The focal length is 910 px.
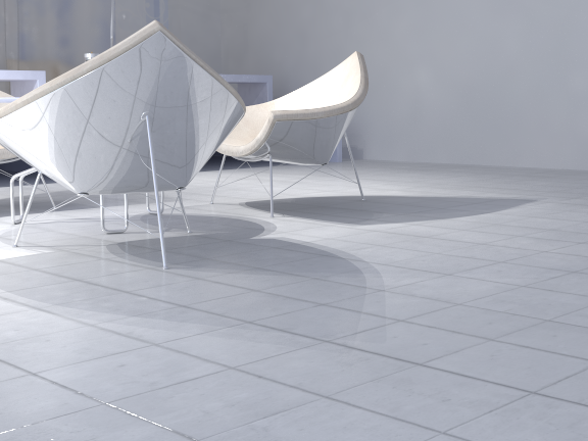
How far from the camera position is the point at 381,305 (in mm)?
2251

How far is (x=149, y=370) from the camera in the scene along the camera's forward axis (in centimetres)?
175

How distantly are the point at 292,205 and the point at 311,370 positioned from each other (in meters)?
2.73

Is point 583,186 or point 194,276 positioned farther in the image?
point 583,186

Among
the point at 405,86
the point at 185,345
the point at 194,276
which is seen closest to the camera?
the point at 185,345

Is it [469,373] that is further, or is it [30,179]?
[30,179]

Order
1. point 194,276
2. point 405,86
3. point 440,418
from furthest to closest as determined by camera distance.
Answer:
point 405,86 → point 194,276 → point 440,418

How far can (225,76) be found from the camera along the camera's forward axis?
7.69 meters

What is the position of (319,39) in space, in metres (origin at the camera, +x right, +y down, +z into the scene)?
(0.23, -1.65, 8.17)

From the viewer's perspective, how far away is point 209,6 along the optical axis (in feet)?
29.6

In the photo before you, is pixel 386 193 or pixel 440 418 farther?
pixel 386 193

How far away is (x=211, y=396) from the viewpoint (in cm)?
159

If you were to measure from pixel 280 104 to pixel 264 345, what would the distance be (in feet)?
9.60

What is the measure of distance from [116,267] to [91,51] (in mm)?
3673

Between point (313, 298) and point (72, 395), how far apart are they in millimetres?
862

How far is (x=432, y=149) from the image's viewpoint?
7.36 metres

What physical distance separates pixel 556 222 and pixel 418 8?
4.01 meters

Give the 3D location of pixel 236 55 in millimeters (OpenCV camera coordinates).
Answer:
(-578, -1653, 9020)

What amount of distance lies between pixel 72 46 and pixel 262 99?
2153 millimetres

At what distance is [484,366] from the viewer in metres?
1.72

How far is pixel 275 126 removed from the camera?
3873mm

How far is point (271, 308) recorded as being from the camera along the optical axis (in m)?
2.24

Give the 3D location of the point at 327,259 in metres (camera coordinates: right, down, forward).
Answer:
(0.11, 0.13, 2.91)
